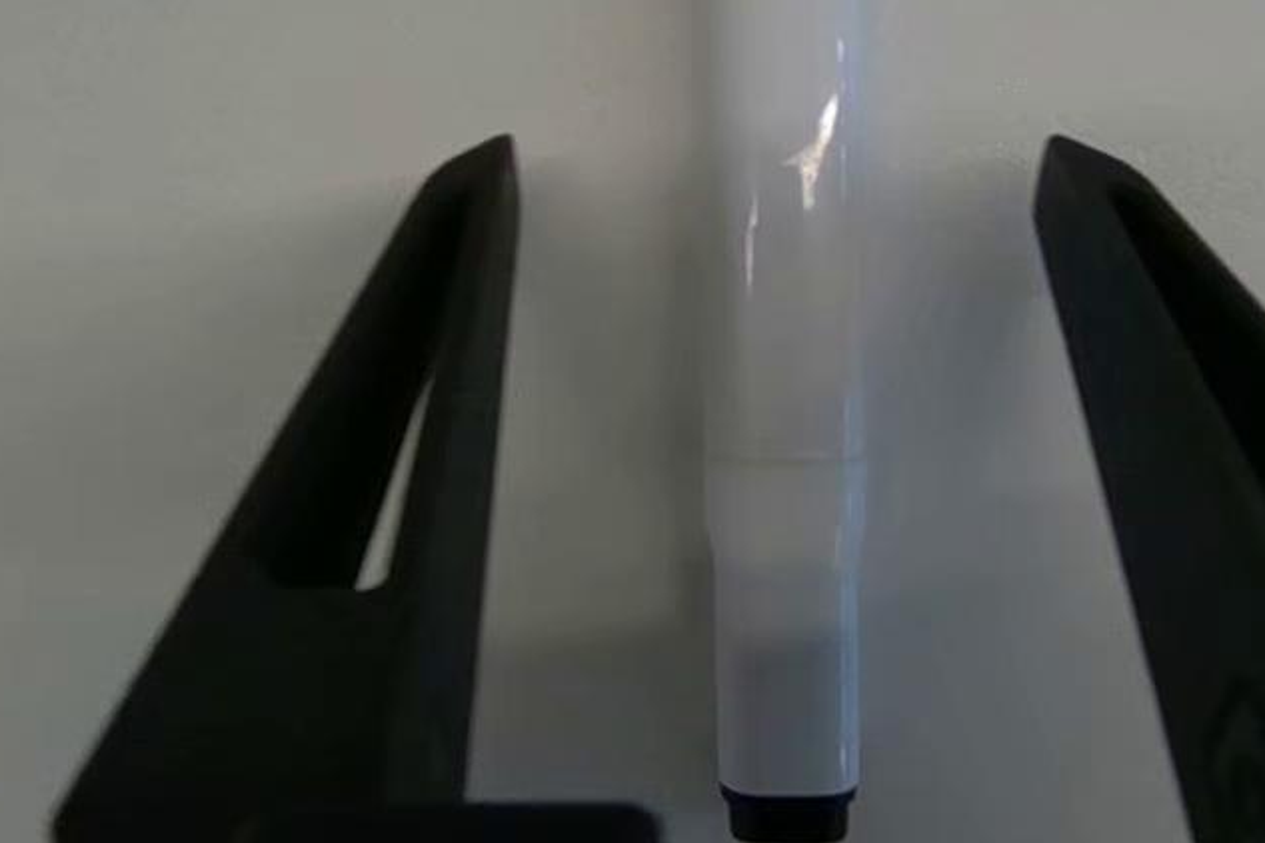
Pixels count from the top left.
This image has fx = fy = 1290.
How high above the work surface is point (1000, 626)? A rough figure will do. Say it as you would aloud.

Zero centimetres.

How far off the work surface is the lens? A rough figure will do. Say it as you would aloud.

Fourteen centimetres.

